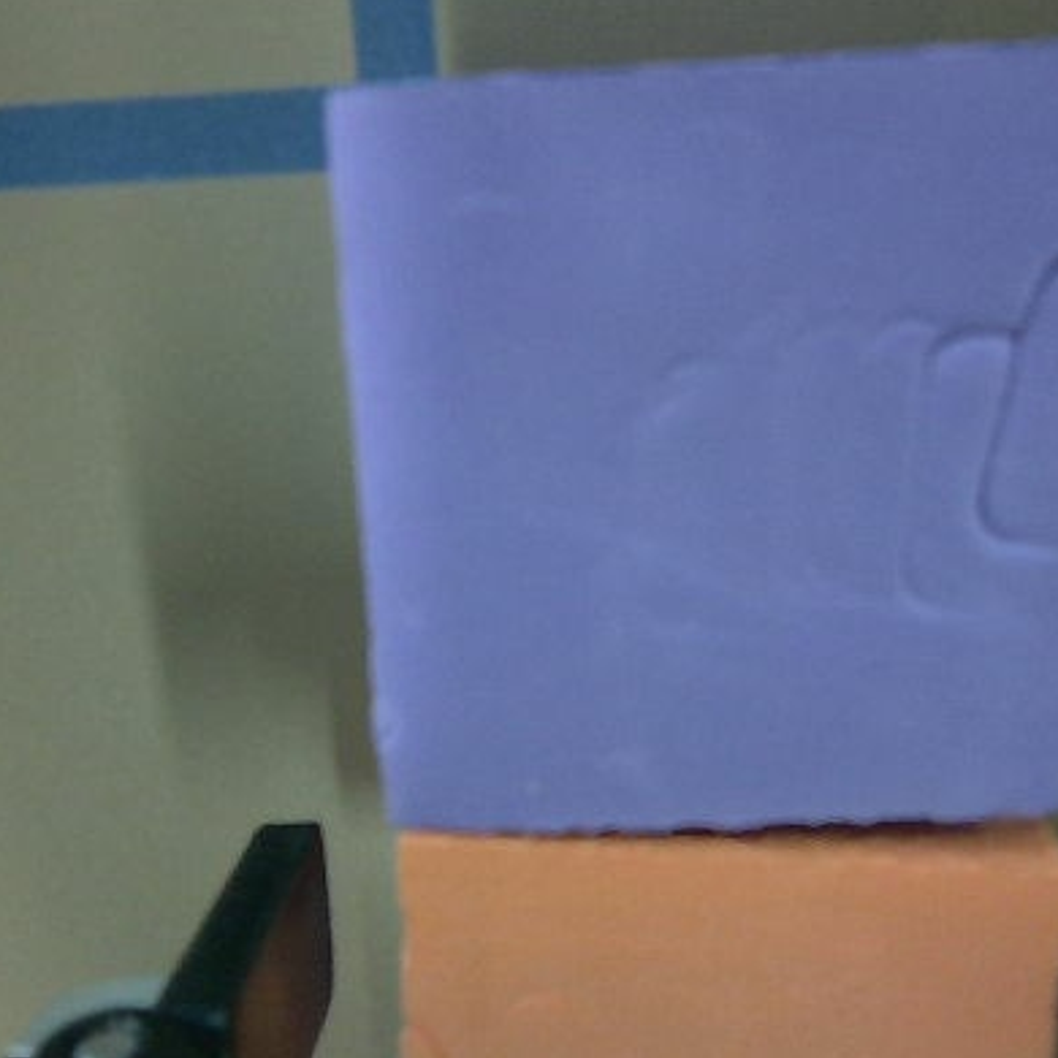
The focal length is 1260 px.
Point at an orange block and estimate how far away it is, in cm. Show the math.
Location: (766, 1015)
Edges: (408, 1011), (1056, 1011)
Size in the image = 1056 - 408 = 648 px
True size ≈ 6.5 cm
Distance from the camera = focal length * true size / size in the image = 1260 * 6.5 / 648 = 12.6 cm
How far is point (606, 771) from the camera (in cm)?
12.3
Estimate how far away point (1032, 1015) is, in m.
0.126
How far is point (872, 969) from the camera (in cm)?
12.6
